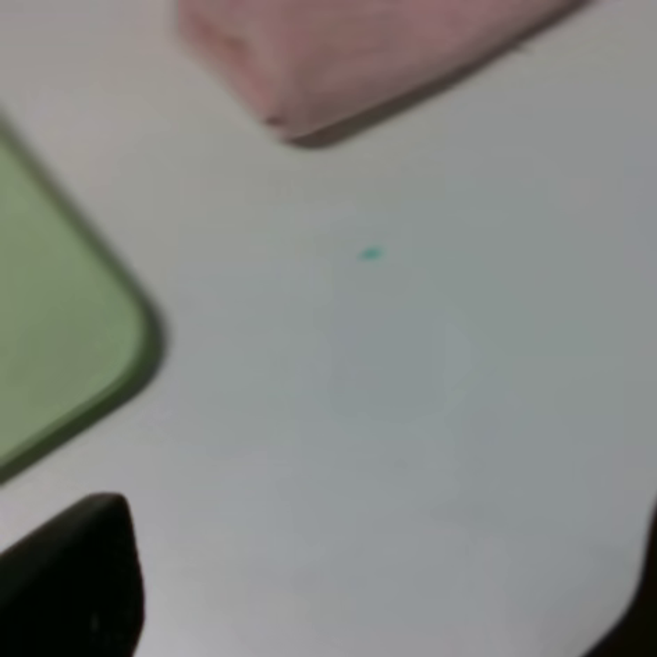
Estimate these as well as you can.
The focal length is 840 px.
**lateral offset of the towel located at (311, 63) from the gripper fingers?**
left by 6 centimeters

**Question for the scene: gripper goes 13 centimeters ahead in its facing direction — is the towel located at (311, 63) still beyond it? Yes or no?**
yes

